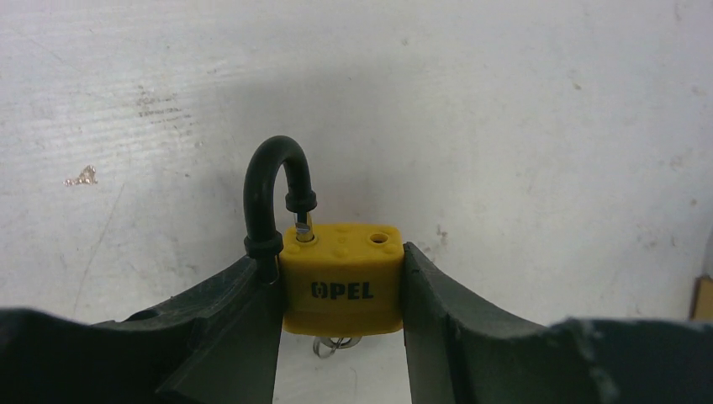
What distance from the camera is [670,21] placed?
0.206 metres

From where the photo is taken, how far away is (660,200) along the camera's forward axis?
9.14 inches

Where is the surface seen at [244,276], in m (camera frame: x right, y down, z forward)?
(-0.031, 0.019, 0.101)

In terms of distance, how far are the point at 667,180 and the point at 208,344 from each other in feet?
0.928

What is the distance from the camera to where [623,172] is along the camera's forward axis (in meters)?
0.218

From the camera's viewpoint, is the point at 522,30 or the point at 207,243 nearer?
the point at 207,243

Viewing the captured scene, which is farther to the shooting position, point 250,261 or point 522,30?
point 522,30

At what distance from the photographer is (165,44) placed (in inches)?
5.41

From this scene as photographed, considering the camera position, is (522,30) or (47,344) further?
(522,30)

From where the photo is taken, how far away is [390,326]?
0.130 meters

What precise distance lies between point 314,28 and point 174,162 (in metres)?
0.080

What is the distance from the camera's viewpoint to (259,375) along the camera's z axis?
0.334 feet

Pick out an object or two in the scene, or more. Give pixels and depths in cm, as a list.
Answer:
- yellow padlock (340, 290): 12.3 cm
- black shackle (269, 180): 9.8 cm

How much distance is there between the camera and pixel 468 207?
19.1 centimetres

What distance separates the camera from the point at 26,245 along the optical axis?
0.137m

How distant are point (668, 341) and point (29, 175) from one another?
18.1 centimetres

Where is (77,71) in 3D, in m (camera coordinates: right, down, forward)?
(-0.101, -0.049, 0.131)

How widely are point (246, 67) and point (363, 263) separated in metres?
0.092
